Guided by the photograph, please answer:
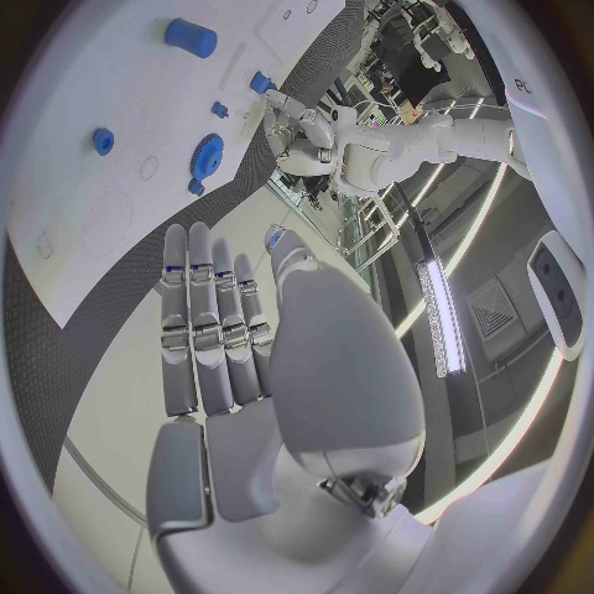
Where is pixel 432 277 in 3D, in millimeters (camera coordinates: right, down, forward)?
(569, -62, 536)

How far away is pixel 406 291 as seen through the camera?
2.467 m

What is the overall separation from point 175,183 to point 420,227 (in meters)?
0.859

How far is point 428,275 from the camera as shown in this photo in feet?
1.807

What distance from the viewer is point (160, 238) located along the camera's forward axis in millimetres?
233

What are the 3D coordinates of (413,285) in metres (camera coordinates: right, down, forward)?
(2.031, -0.155, 2.356)

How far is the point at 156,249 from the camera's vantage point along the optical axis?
9.39 inches

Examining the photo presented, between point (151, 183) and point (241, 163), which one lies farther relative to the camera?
point (241, 163)

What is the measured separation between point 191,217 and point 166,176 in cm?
15.8

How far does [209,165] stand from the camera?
198mm

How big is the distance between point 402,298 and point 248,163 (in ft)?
9.604

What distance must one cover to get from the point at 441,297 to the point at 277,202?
1.160 metres

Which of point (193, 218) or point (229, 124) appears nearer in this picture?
point (229, 124)

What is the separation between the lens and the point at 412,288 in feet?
7.756

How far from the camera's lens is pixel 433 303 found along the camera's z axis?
0.520 metres

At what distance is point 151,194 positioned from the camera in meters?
0.146

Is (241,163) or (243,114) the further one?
(241,163)

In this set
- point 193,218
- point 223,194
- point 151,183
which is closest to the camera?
point 151,183

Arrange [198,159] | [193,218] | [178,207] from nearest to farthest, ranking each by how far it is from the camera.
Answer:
[198,159], [178,207], [193,218]

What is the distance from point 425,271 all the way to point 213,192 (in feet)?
2.536

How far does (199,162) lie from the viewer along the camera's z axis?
0.183 m

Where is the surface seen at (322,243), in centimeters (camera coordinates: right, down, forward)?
(23.9, -33.4, 126.8)

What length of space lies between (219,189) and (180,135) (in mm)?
227
